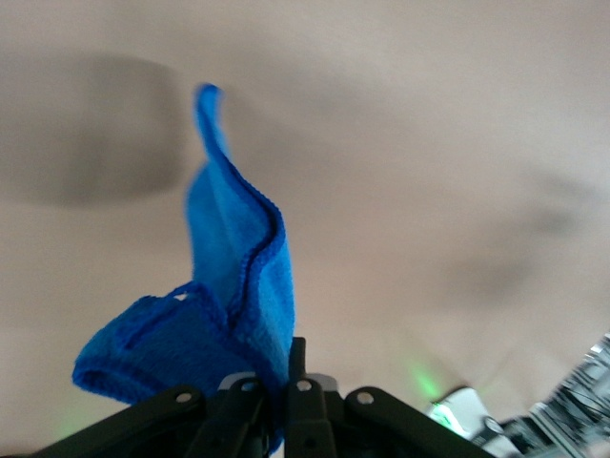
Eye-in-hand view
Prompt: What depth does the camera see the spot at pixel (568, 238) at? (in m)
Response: 0.835

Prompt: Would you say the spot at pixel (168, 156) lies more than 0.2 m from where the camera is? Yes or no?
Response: yes

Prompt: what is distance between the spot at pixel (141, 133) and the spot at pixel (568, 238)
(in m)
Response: 0.900

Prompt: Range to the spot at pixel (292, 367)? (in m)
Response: 0.134

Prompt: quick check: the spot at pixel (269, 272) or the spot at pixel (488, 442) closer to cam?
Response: spot at pixel (269, 272)

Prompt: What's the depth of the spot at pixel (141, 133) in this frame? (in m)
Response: 0.366

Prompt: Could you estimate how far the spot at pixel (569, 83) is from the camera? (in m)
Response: 0.570

